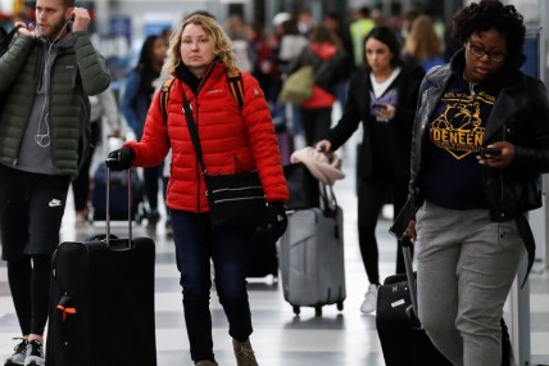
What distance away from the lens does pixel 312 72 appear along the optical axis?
18.1 metres

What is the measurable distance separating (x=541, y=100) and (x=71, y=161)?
99.5 inches

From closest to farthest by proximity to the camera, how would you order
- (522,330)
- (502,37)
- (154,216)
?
(502,37) < (522,330) < (154,216)

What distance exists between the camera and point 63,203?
8.01 metres

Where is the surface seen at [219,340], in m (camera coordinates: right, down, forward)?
(-0.29, 0.84, 9.16)

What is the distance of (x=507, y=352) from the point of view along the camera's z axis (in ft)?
21.9

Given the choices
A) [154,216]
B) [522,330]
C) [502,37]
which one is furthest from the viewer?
[154,216]

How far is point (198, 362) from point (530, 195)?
69.7 inches

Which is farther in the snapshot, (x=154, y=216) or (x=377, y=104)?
(x=154, y=216)

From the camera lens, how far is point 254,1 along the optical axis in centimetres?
5570

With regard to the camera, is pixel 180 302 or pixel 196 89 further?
pixel 180 302

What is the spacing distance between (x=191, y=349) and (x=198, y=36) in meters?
1.34

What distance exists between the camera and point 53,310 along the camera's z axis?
7.14m

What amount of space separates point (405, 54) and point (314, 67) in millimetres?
2838

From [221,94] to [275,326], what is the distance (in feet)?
9.23

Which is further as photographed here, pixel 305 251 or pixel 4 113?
pixel 305 251

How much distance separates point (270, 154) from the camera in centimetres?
715

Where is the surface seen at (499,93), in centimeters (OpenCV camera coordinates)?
(81, -32, 623)

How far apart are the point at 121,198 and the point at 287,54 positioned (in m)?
9.00

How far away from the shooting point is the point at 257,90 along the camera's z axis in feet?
23.8

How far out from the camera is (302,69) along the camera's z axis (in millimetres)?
18002

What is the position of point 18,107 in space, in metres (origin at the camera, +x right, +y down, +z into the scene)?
(-1.20, -0.35, 8.01)

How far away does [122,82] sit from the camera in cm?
3118
